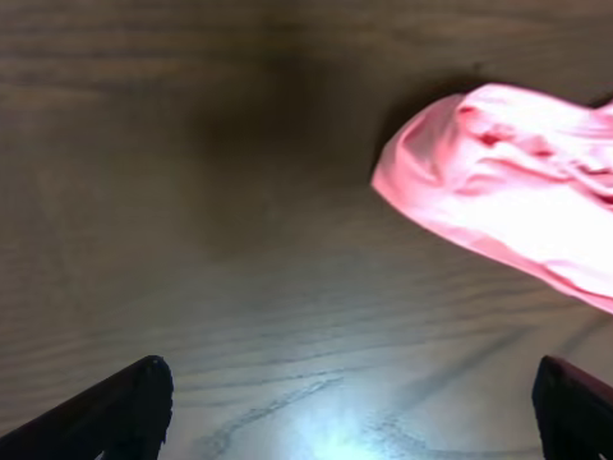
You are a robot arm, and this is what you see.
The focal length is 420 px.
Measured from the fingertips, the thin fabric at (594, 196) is 24 cm away.
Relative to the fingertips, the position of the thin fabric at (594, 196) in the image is higher.
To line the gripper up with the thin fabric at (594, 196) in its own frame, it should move 16 cm right and 2 cm down.
